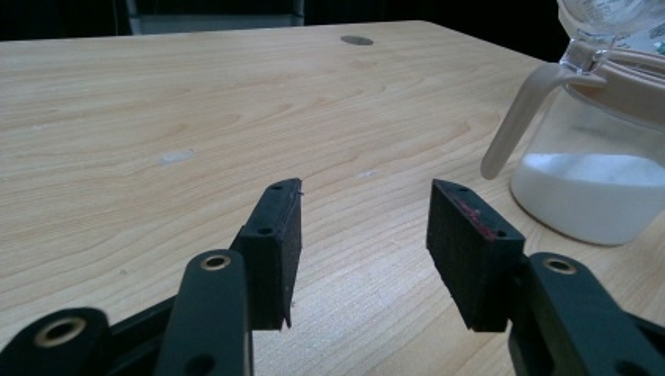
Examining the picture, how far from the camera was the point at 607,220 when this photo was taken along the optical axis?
0.191 meters

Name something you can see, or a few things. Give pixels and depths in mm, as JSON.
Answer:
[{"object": "jar", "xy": [596, 168], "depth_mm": 182}]

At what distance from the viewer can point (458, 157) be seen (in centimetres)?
26.6

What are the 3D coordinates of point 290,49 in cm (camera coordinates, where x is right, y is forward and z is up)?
(-5.3, 43.1, 17.7)

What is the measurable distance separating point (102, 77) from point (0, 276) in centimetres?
22.0

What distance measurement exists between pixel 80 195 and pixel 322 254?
0.137m

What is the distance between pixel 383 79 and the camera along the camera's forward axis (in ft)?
1.255

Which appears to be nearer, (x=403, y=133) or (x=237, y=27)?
(x=403, y=133)

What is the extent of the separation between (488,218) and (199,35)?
457mm

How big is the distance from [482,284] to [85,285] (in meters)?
0.156

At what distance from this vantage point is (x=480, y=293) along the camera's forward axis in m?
0.074

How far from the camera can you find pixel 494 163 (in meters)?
0.200

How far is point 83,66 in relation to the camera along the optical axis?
1.039 feet

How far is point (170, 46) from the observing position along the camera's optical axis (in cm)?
38.8

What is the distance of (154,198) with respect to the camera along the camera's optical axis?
0.624ft

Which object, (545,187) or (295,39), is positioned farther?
(295,39)

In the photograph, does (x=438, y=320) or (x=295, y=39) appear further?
(x=295, y=39)

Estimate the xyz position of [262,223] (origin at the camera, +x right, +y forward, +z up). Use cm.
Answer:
(-1.6, 7.7, -0.8)
